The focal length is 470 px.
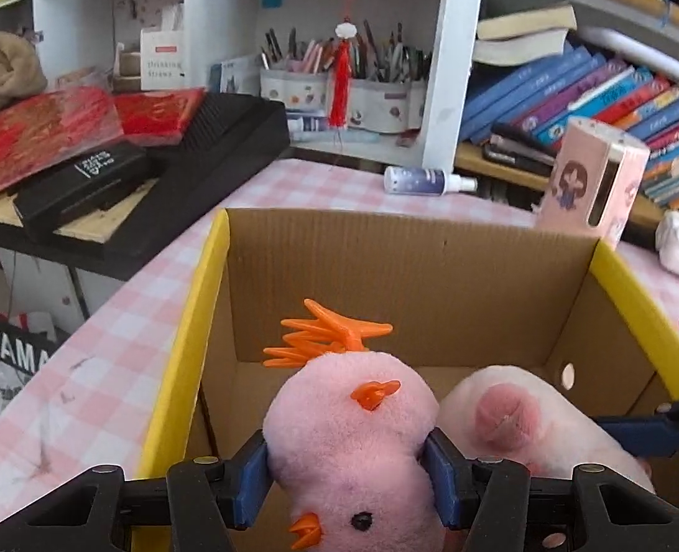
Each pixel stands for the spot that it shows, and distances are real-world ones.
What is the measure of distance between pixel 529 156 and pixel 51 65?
0.923m

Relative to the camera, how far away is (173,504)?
0.075m

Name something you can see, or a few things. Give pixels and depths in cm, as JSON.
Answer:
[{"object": "pink checked table", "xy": [101, 371], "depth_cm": 29.3}, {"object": "keyboard", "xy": [151, 172], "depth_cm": 51.1}, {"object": "open cardboard box", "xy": [411, 277], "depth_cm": 28.4}, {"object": "spray bottle", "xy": [423, 181], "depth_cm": 54.9}, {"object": "pink plush chick", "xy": [350, 452], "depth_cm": 11.4}, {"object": "pig", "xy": [523, 421], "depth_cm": 13.9}]

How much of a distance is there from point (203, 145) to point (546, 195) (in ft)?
1.283

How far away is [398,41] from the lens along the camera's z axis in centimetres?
74.5

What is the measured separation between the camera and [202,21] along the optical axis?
660 mm

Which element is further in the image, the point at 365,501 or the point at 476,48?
the point at 476,48

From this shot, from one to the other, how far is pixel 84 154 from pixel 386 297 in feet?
1.437

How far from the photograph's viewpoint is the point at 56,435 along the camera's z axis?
24.5 centimetres

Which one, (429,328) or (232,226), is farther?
(429,328)

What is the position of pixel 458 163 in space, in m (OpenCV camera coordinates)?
(0.156, -0.152, 0.592)

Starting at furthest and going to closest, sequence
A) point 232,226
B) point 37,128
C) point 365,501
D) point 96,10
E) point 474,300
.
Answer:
point 96,10 > point 37,128 > point 474,300 > point 232,226 > point 365,501

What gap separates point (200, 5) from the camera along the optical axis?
25.11 inches

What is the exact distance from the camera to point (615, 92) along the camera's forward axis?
1.707ft

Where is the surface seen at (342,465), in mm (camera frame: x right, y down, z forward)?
(1, 48, 112)

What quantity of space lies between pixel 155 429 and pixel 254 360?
183mm

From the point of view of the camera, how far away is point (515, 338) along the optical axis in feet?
1.040

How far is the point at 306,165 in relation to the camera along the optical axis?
2.031 ft
